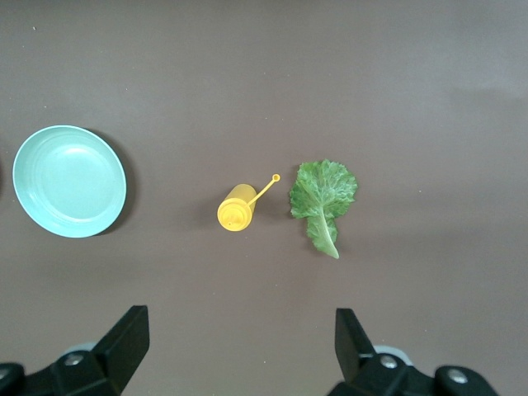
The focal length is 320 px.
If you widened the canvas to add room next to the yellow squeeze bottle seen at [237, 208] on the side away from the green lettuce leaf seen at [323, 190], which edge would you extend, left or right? left
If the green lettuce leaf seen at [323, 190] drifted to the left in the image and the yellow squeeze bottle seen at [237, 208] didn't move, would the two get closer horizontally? yes
